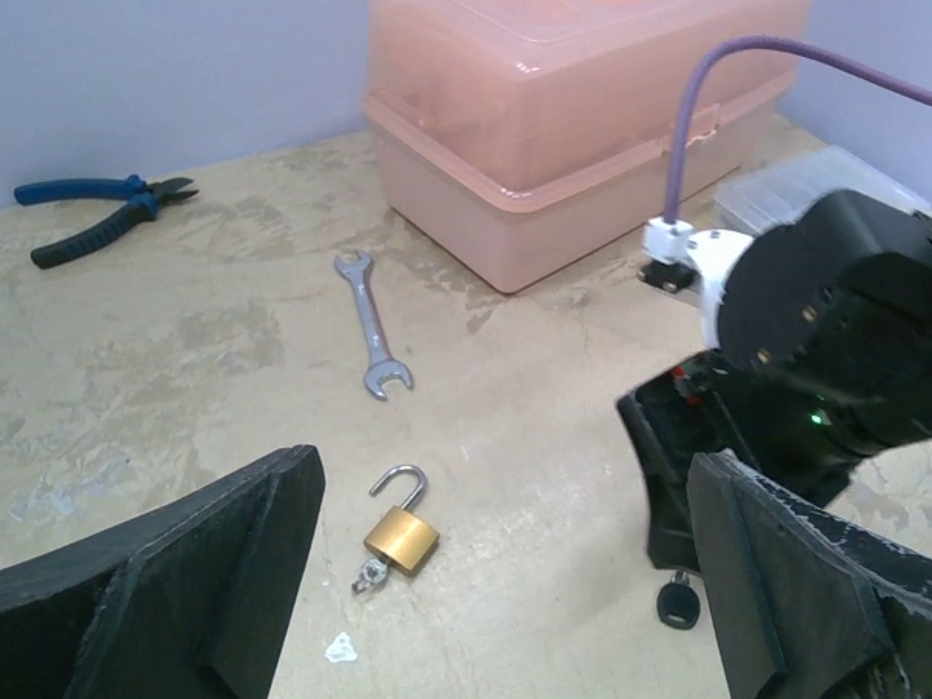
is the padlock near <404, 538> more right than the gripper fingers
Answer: no
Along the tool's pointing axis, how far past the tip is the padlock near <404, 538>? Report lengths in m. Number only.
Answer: 0.108
